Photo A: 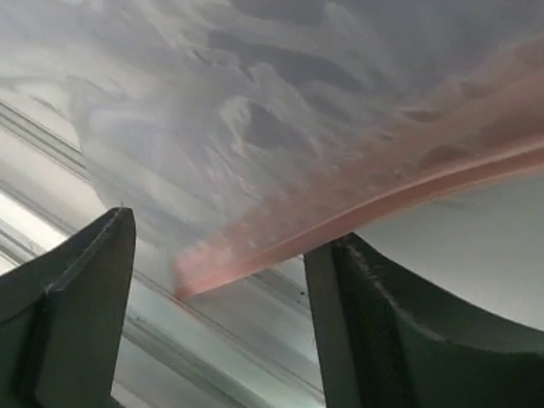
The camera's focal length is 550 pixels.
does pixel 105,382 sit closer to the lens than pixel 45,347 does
no
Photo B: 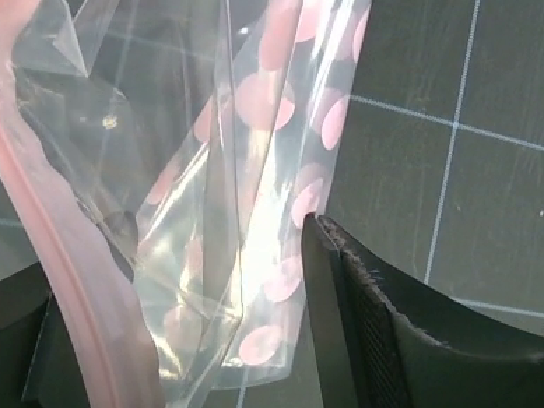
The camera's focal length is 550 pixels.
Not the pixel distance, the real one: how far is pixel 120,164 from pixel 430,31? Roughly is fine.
21 centimeters
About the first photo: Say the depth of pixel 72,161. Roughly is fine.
18 centimeters
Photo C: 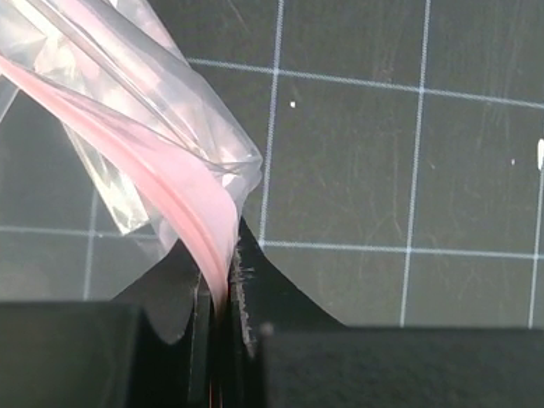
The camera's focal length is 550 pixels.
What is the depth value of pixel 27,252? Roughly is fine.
31 centimeters
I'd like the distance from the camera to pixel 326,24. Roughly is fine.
35 centimeters
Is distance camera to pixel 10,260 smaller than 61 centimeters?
yes
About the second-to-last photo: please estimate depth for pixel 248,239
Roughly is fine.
31 centimeters
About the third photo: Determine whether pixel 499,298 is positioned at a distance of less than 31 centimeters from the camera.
no
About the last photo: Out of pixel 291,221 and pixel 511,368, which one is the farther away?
pixel 291,221
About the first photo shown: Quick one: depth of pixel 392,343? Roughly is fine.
8 centimeters
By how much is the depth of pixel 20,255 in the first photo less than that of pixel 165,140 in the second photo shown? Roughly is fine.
11 centimeters
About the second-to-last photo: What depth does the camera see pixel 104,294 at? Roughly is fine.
11 centimeters
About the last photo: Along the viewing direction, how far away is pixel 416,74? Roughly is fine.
37 centimeters
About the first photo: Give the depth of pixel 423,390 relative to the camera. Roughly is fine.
7 centimeters
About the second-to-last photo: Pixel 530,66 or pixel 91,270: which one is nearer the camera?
pixel 91,270
